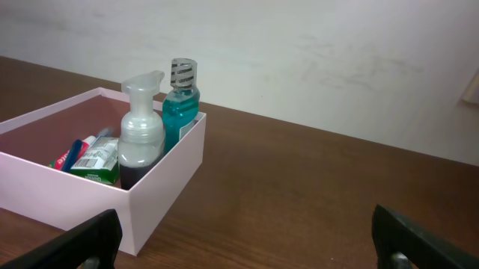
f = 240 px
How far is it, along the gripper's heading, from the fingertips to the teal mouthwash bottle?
About 0.218 m, forward only.

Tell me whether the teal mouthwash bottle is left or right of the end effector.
Left, that's it.

